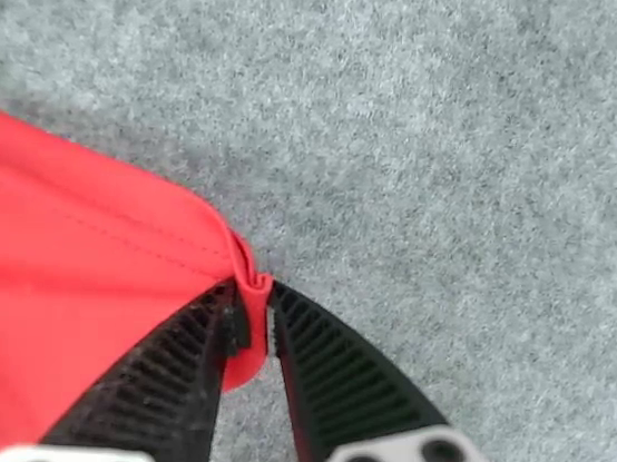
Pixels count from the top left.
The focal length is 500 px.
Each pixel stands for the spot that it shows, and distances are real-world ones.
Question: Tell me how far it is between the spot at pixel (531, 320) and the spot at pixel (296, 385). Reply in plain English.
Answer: Taking depth into account, the spot at pixel (531, 320) and the spot at pixel (296, 385) are 0.124m apart.

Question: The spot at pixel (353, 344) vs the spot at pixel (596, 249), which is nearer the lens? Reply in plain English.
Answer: Depth-wise, of the spot at pixel (353, 344) and the spot at pixel (596, 249), the nearer is the spot at pixel (353, 344).

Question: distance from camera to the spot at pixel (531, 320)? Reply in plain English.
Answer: From the look of it, the spot at pixel (531, 320) is 0.188m from the camera.

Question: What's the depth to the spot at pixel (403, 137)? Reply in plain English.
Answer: The spot at pixel (403, 137) sits 0.159m from the camera.

